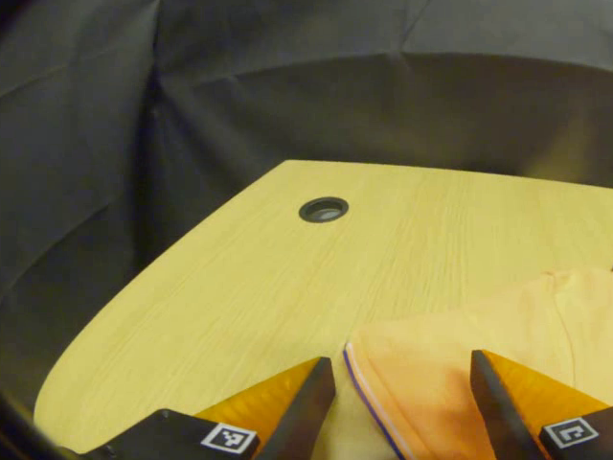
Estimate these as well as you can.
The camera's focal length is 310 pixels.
[INFO] camera range to point (300, 154): 22.4 in.
[INFO] depth at point (570, 417): 2.1 in.
[INFO] sensor-to-point (218, 228) distance: 13.8 in.
[INFO] camera range to point (208, 123): 24.8 in.
[INFO] depth of point (535, 69): 10.7 in.
[INFO] distance camera to point (471, 415): 4.6 in.
[INFO] point (555, 186) range from camera: 12.1 in.
